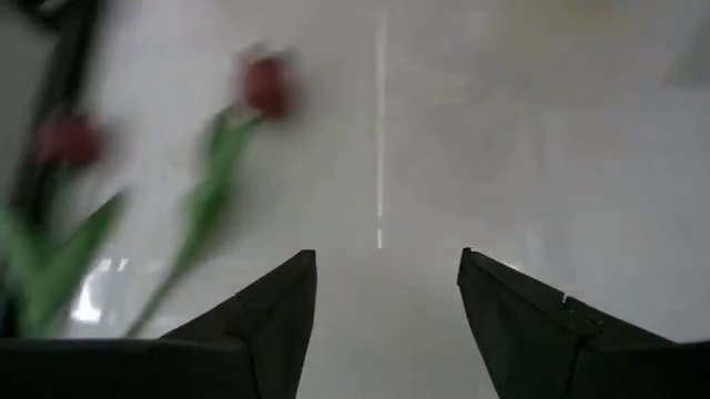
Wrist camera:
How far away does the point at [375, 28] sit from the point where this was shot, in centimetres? approximately 24.2 centimeters
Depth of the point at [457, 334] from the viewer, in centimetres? approximately 18.5 centimeters
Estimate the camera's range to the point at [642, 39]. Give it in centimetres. approximately 20.8 centimeters
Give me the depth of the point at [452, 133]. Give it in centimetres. approximately 21.4 centimeters
